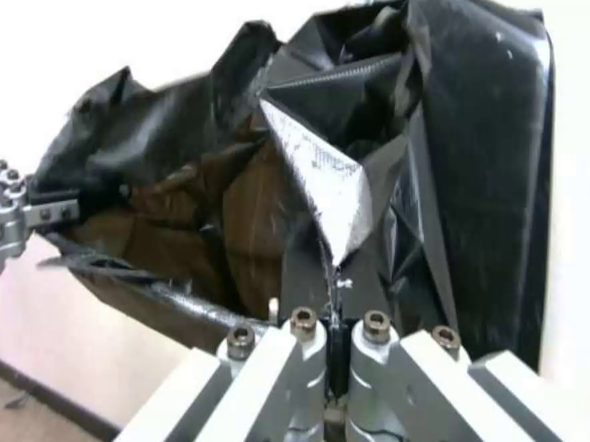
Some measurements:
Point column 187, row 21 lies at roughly 51.7 centimeters from the camera.
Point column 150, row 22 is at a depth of 54.1 centimeters.
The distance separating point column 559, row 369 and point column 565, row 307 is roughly 5.7 centimeters.
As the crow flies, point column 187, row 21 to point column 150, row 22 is 7.5 centimeters.
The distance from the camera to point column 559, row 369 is 36.0 centimeters.
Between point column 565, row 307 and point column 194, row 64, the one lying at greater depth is point column 194, row 64.
